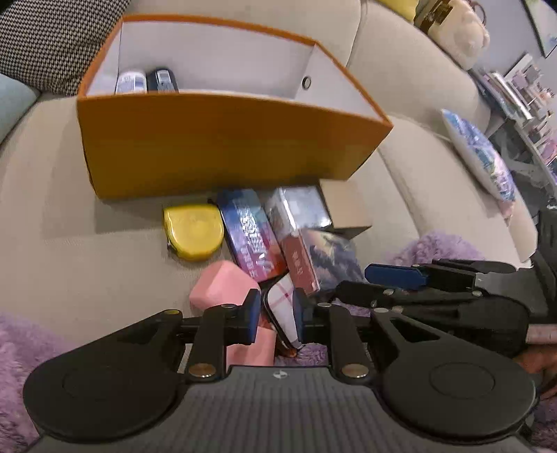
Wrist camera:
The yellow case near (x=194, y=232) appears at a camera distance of 214 millimetres.
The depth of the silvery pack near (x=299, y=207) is 235 millimetres.
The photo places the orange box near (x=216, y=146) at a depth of 201 millimetres.
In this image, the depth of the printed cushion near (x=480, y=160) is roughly 556 millimetres.
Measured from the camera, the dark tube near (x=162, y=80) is 267 millimetres away.
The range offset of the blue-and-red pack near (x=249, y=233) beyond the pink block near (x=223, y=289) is 43 millimetres.
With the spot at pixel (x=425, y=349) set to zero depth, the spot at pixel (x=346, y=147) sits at 193 millimetres.
